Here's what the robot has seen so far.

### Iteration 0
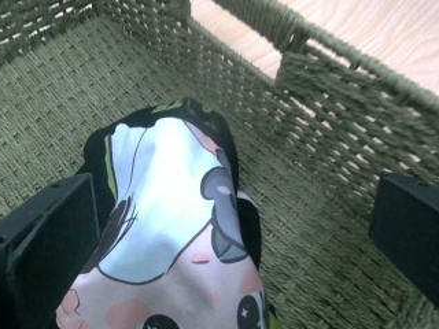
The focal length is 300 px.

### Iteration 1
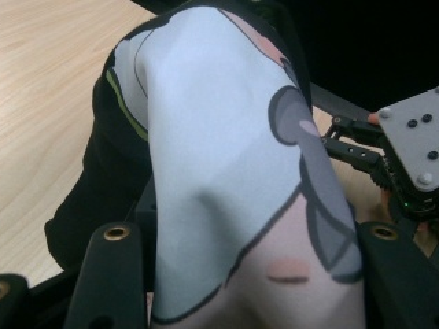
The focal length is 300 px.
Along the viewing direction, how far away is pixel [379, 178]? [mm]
226 mm
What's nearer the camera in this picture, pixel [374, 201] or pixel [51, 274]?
pixel [51, 274]
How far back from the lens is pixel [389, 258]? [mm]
65 mm
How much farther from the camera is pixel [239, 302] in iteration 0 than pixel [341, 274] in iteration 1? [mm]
50 mm
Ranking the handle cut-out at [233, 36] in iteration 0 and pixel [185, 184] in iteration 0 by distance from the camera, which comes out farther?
the handle cut-out at [233, 36] in iteration 0
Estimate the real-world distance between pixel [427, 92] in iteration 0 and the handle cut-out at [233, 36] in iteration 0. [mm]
222 mm
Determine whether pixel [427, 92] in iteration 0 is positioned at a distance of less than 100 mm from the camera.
no
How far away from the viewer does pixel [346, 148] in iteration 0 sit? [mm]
182 mm
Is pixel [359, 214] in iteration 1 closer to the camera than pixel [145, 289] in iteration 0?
no
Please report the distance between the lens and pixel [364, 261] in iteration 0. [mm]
211 mm
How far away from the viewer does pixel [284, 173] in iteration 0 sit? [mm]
236 mm
